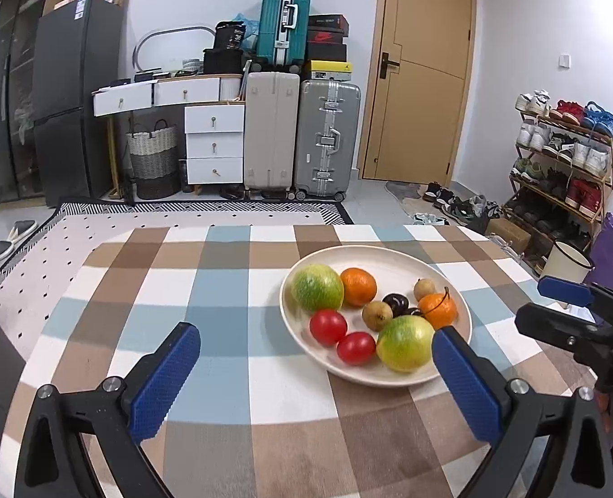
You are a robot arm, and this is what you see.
Q: distance from camera to the checked tablecloth at (242, 304) (feet)?
A: Looks like 1.0 ft.
Q: Give a pixel on a cream plate, and its distance along the optical axis in feet.
A: (394, 259), 1.3 ft
Q: What's the depth of the surface at (337, 125) in this frame (feet)?
A: The surface at (337, 125) sits about 5.3 ft away.
Q: How far are the surface at (131, 182) and the surface at (362, 31) from each other (feet)?
A: It's about 7.1 ft.
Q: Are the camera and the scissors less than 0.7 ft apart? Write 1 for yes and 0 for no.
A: No scissors in view, so I can't say.
